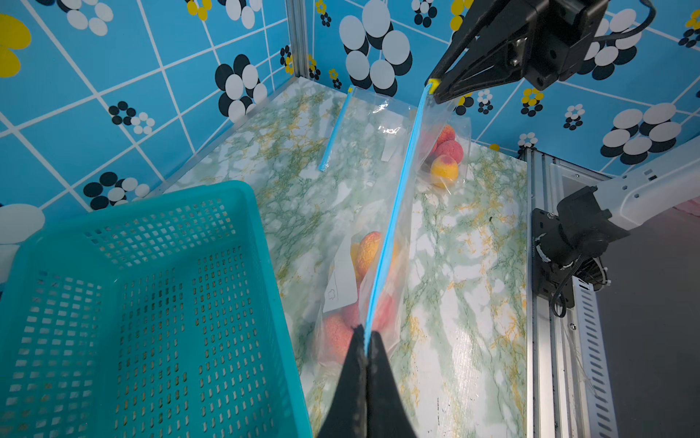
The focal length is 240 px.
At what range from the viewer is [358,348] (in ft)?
0.268

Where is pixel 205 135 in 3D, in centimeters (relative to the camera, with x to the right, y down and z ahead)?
(-37.0, -15.6, 58.0)

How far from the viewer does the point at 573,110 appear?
59.7 centimetres

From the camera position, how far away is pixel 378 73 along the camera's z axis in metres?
0.727

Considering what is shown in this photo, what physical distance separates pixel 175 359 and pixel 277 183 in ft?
1.042

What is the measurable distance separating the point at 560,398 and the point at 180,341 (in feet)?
1.850

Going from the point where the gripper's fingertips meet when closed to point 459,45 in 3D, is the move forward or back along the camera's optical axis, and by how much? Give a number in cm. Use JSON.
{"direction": "forward", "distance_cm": 10.4}

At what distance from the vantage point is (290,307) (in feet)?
1.287

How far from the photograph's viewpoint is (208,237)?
417mm

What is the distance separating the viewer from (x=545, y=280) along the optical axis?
0.458m

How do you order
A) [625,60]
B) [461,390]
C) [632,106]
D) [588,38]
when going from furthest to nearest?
[632,106] > [625,60] > [461,390] > [588,38]

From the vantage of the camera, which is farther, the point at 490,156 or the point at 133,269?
the point at 490,156

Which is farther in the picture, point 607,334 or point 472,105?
point 472,105

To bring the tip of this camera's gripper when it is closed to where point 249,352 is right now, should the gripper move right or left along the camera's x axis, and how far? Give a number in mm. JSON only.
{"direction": "left", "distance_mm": 161}

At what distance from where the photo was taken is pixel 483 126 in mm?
711

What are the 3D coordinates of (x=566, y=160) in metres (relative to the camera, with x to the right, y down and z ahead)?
(0.570, -0.117, 0.681)

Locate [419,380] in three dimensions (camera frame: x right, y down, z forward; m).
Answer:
(0.086, 0.238, 0.358)

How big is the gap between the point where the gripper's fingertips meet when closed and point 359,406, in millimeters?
34

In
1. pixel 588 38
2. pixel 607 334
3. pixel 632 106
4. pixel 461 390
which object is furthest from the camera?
pixel 632 106

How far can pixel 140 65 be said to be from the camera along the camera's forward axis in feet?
1.349

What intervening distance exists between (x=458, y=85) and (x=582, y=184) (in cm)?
63.7

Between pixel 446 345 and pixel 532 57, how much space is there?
1.218 ft

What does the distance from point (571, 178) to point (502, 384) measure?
534 mm

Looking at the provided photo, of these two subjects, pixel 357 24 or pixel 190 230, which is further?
pixel 357 24

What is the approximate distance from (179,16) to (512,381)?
0.798 m

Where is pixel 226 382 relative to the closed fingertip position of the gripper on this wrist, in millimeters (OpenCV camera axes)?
(-183, 173, 235)

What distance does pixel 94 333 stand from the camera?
1.091 ft
